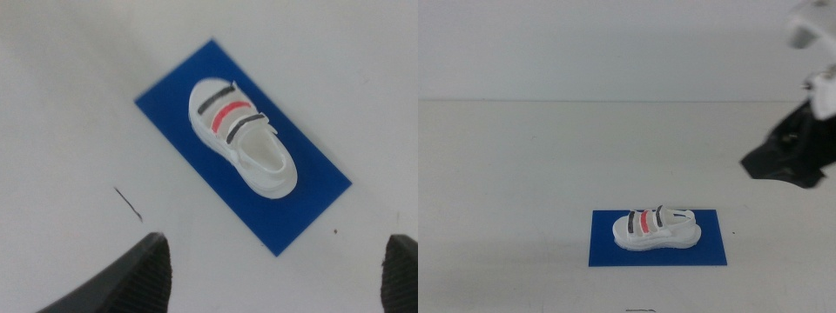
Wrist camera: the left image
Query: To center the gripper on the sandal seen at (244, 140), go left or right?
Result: Left
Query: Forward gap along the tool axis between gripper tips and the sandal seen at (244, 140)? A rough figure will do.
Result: 216 millimeters
